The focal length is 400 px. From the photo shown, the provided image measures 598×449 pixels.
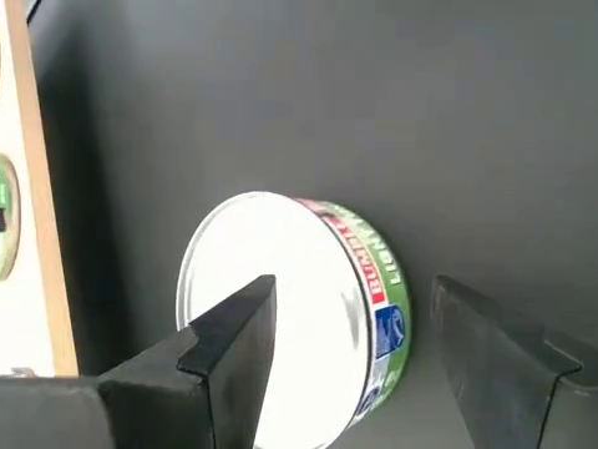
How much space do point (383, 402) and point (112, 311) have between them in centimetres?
18.9

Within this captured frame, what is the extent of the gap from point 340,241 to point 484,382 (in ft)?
0.171

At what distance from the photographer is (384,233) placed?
0.459ft

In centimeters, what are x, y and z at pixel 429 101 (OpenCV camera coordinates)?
(4.3, -4.0, 13.1)

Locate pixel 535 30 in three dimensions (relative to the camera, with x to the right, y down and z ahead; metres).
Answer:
(0.067, -0.055, 0.111)

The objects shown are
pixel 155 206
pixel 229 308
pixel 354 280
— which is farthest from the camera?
pixel 155 206

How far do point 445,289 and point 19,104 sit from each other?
0.901ft

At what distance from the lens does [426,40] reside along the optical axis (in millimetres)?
132

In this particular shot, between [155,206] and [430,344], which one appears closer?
[430,344]

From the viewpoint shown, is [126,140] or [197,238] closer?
[197,238]

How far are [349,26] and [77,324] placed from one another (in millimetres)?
265

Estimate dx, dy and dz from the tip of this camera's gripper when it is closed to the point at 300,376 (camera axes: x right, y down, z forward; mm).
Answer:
(-15, 26, 13)

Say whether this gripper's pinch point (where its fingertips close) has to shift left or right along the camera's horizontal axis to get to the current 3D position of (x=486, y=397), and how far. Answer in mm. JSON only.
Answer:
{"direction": "right", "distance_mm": 22}

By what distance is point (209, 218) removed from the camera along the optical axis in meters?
0.145

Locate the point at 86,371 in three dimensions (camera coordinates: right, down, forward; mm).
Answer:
(-145, 100, 279)

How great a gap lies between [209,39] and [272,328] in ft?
0.535

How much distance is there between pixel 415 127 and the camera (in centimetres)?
13.3

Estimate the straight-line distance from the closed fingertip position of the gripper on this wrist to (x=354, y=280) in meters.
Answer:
0.005

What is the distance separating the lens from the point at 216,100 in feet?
0.653

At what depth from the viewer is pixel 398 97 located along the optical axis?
13.8 cm

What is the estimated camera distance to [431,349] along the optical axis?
5.03 inches

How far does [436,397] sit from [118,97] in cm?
24.5

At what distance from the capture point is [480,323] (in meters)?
0.078

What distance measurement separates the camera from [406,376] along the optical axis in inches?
5.23

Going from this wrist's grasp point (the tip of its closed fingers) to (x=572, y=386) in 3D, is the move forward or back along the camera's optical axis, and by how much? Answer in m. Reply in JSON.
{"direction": "back", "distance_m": 0.055}

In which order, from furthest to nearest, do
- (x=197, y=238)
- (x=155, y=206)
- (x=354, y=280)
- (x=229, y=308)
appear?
(x=155, y=206)
(x=197, y=238)
(x=354, y=280)
(x=229, y=308)
